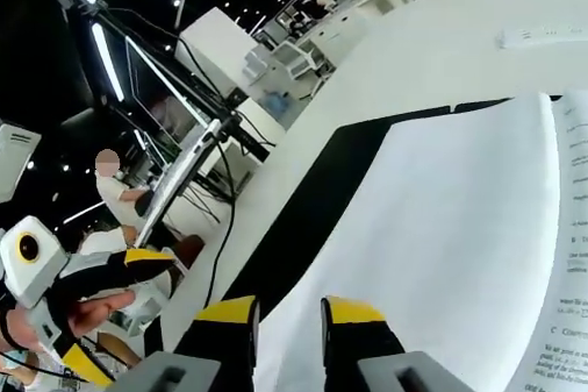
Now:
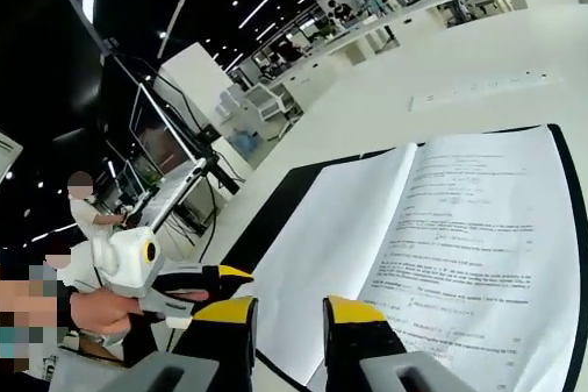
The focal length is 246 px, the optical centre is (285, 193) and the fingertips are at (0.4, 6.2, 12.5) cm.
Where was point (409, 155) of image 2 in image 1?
[546, 111]
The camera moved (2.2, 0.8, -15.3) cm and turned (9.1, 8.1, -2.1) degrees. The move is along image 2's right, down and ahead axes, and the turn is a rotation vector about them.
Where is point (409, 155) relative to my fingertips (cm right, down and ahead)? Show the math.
In image 1: (546, 111)
Lens distortion: too large to triangulate
Depth by eye ≈ 27.8 cm
Right of the camera ≈ 15.6 cm
Down from the camera ≈ -4.8 cm
From the fingertips = (right, down, depth) - fingertips = (15.6, -4.8, 27.8) - (0.4, 6.2, 12.5) = (15.2, -11.0, 15.3) cm
Between the fingers? no
